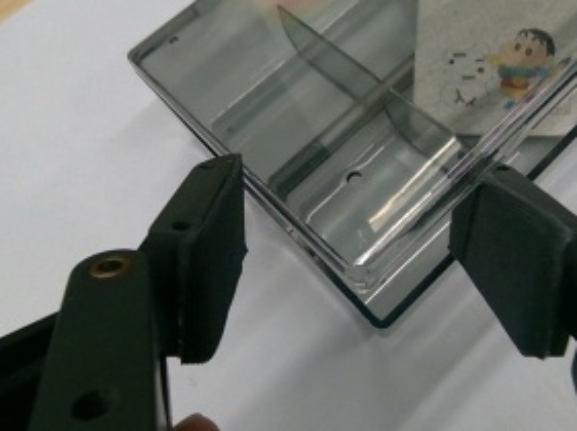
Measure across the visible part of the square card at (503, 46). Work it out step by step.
Real span ≈ 5.2 cm
Opposite edges: (417, 46), (573, 46)
Span in the image = 573 − 417 = 156 px
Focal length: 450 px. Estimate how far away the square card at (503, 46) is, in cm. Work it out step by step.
Depth = focal length × real span ÷ span in the image = 450 × 5.2 ÷ 156 = 15.0 cm
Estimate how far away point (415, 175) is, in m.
0.170
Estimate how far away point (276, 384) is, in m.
0.147
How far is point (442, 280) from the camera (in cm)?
15.3
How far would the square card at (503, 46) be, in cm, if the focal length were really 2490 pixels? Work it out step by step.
Depth = focal length × real span ÷ span in the image = 2490 × 5.2 ÷ 156 = 83.0 cm
